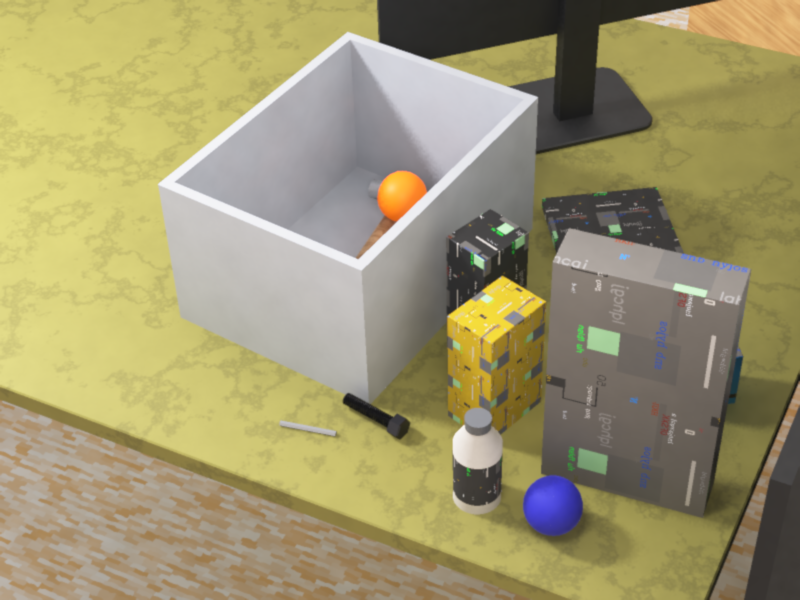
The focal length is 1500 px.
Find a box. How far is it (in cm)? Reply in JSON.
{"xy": [640, 369], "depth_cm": 157.6}
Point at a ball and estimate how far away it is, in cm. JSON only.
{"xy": [552, 505], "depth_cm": 163.3}
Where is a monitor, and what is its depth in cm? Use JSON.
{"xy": [499, 22], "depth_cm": 212.7}
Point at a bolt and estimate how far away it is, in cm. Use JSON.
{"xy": [379, 416], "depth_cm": 179.4}
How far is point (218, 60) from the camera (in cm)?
241.1
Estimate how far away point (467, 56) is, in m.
2.40
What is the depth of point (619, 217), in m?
2.07
